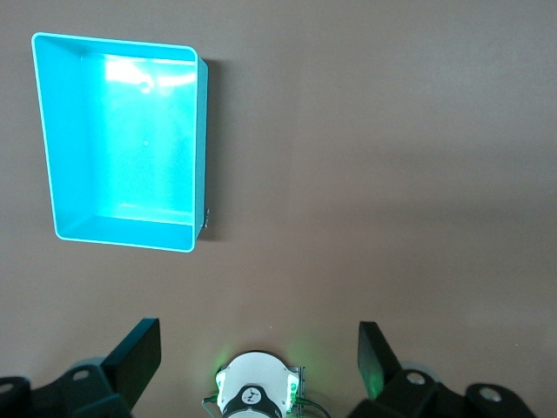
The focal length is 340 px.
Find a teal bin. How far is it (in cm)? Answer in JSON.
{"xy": [123, 104], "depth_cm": 59.9}
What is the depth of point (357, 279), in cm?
69.2
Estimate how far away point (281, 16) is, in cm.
54.9
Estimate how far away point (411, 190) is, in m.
0.631
